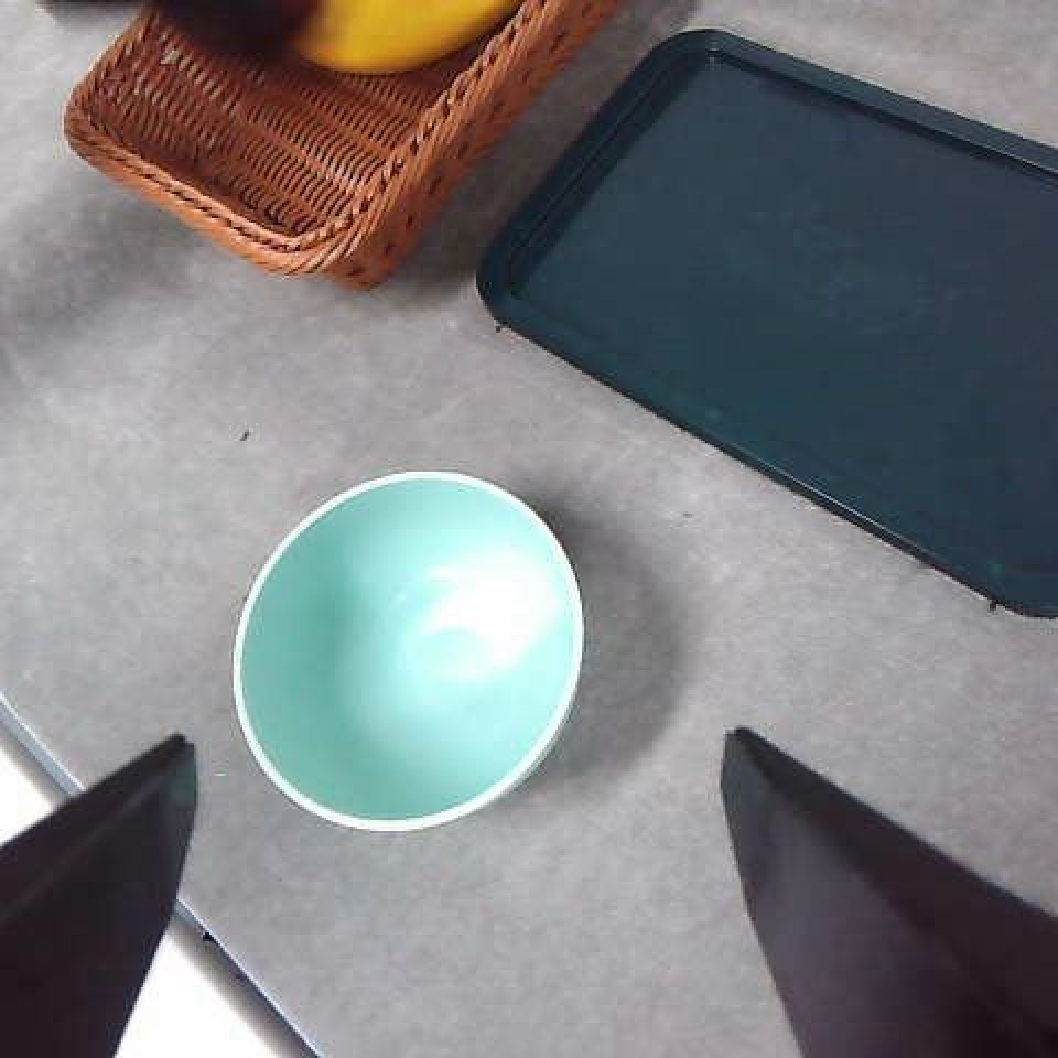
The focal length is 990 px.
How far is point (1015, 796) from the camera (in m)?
0.303
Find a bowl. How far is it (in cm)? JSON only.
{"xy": [408, 644], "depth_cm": 37.7}
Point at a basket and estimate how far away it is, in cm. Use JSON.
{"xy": [305, 166], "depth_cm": 48.2}
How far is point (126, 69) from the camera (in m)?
0.478
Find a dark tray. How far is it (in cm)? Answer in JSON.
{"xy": [873, 292], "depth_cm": 37.5}
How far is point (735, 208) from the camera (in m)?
0.407
